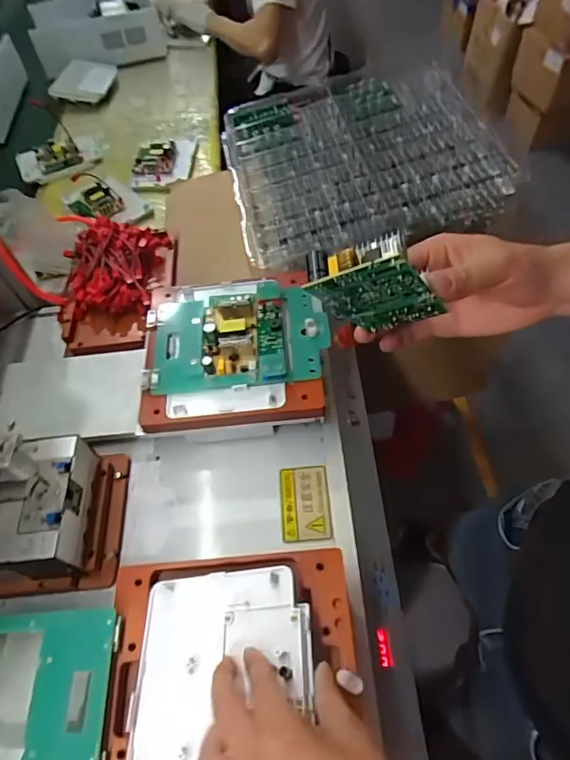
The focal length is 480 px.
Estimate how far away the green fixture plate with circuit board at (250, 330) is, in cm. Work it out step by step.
Opposite edges: (155, 344), (329, 325)
True span: about 20.1 cm
Apparent span = sqrt((329 - 155)^2 + (344 - 325)^2) = 175 px
Depth = focal length * true span / apparent span = 480 * 20.1 / 175 = 55.1 cm
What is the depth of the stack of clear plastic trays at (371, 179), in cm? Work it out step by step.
Opposite edges: (233, 188), (497, 135)
True span: about 42.5 cm
Apparent span = sqrt((497 - 233)^2 + (188 - 135)^2) = 269 px
Depth = focal length * true span / apparent span = 480 * 42.5 / 269 = 75.8 cm
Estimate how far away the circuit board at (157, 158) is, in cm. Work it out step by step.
Opposite edges: (134, 161), (175, 161)
True span: about 9.5 cm
Apparent span = 175 - 134 = 41 px
Depth = focal length * true span / apparent span = 480 * 9.5 / 41 = 111.2 cm
